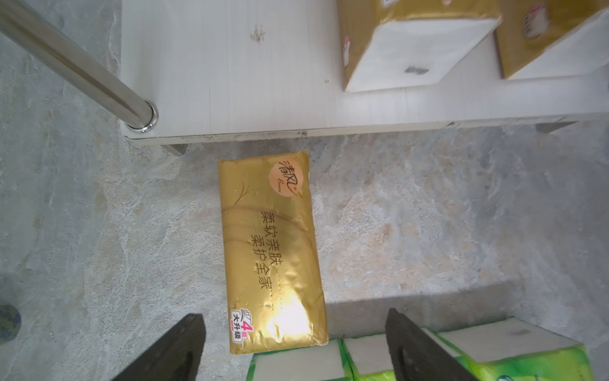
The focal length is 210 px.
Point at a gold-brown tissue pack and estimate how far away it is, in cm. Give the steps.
Pixel: (273, 278)
Edge pixels: (224, 257), (316, 247)
Size in pixels = sqrt((316 - 224)^2 + (257 - 247)^2) = 93 px
Physical size: about 7.8 cm
Depth = focal length * physical size / size in pixels = 210 * 7.8 / 93 = 17.6 cm
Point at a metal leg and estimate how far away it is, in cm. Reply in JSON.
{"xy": [176, 150], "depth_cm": 24.5}
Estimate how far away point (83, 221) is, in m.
0.245
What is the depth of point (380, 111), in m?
0.195
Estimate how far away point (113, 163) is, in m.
0.252
